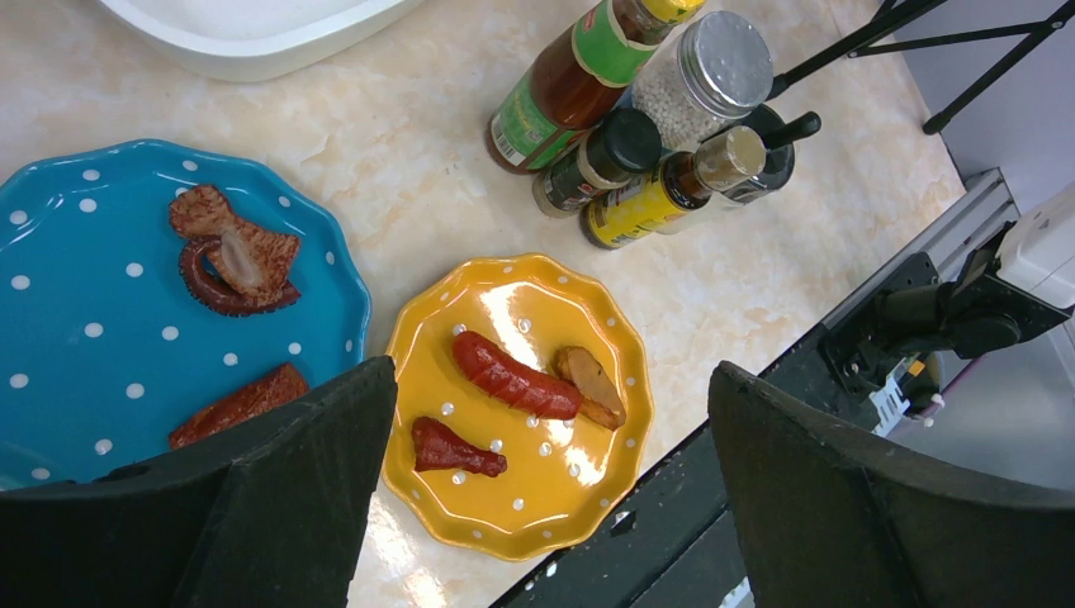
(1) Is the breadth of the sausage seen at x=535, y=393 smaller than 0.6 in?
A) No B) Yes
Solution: A
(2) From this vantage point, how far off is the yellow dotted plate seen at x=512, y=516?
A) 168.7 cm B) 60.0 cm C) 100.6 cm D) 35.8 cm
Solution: D
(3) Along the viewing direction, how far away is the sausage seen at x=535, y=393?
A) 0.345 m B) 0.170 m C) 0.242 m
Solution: A
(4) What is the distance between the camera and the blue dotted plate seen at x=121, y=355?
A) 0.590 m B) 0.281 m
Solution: B
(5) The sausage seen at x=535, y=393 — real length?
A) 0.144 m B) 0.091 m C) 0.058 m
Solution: B
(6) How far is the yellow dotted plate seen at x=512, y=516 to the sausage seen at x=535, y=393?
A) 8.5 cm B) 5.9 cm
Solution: A
